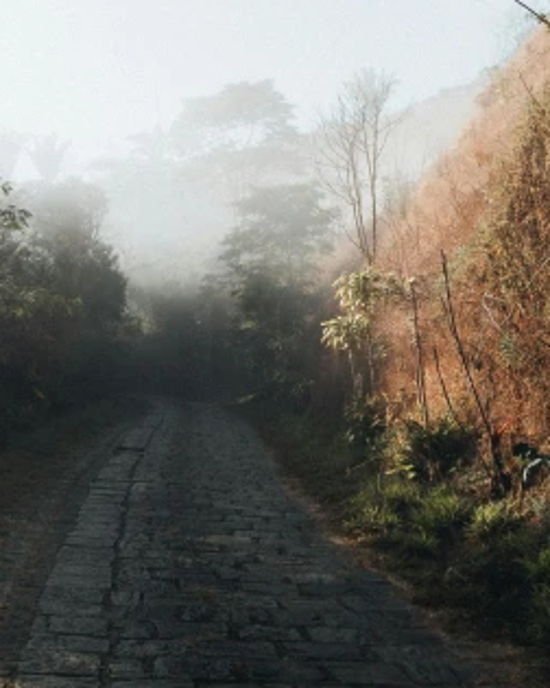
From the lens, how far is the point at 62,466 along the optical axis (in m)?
12.5

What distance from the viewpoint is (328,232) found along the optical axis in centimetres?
2997

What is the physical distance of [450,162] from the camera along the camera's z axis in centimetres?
1624

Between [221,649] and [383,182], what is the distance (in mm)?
13924

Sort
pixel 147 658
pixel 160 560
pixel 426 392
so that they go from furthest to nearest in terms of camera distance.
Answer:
1. pixel 426 392
2. pixel 160 560
3. pixel 147 658

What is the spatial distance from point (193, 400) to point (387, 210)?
62.1ft

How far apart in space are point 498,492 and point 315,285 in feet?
55.7

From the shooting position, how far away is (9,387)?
50.1ft

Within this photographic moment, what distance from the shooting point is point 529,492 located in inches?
285

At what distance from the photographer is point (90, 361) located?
986 inches

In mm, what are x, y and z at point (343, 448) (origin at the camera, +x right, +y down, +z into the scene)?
(954, 1518, 13228)

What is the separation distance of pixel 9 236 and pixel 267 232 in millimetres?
12209

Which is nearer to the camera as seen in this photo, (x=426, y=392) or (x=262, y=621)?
(x=262, y=621)

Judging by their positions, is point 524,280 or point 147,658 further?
point 524,280

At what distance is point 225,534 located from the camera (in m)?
8.30

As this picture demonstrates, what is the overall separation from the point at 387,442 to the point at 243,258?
75.9 ft

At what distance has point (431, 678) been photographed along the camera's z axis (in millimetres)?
4851

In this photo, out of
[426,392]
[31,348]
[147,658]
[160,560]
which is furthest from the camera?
[31,348]

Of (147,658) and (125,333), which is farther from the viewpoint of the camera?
(125,333)

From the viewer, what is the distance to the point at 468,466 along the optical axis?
887 centimetres

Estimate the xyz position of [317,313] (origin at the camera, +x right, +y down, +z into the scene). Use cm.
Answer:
(97, -74, 2208)

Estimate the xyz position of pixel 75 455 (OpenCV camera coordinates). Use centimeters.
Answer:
(-315, 175, 1376)

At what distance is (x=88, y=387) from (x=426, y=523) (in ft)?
57.4
